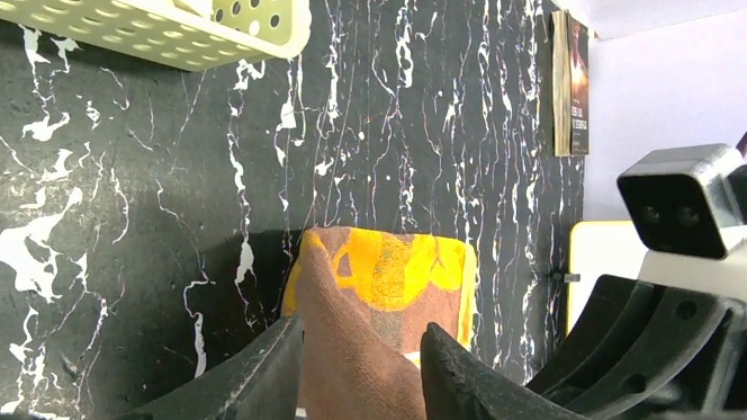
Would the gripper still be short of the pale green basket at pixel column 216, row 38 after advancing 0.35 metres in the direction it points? No
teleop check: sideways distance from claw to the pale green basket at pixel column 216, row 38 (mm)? Left 68 millimetres
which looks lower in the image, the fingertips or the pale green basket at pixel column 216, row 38 The fingertips
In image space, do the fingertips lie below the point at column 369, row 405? No
